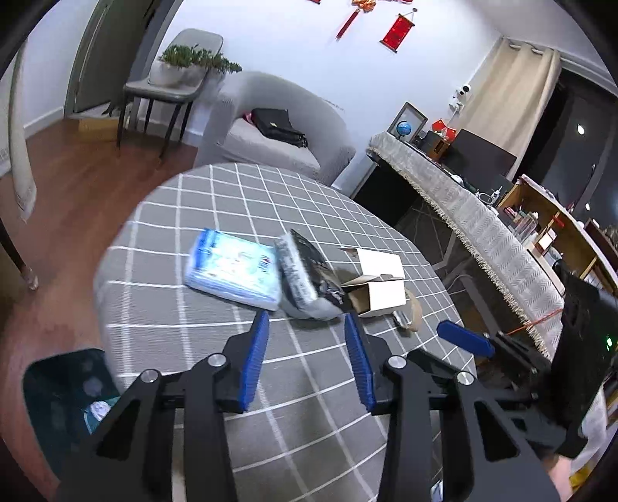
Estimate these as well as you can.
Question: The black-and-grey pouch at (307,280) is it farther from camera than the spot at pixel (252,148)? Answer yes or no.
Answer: no

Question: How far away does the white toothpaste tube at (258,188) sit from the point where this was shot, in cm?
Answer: This image doesn't seem to have a white toothpaste tube in it.

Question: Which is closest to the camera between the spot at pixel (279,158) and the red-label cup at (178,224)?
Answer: The camera can't see the red-label cup from here.

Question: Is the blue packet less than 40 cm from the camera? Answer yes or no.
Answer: yes

